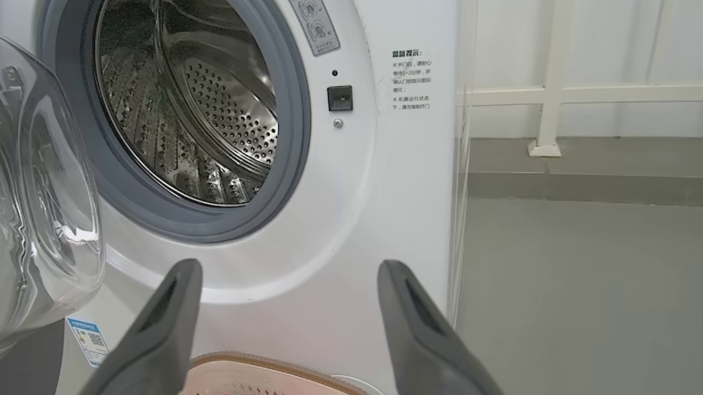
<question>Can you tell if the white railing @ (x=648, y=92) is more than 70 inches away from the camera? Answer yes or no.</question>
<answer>no</answer>
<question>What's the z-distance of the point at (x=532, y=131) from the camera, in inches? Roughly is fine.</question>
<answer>55 inches</answer>
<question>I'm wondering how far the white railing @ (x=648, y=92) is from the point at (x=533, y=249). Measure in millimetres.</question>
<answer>532 millimetres</answer>
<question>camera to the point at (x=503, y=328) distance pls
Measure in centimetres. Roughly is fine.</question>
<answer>83 centimetres</answer>
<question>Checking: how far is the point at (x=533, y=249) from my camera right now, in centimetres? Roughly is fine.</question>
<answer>106 centimetres</answer>
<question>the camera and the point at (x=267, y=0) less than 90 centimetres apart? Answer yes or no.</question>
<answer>yes</answer>
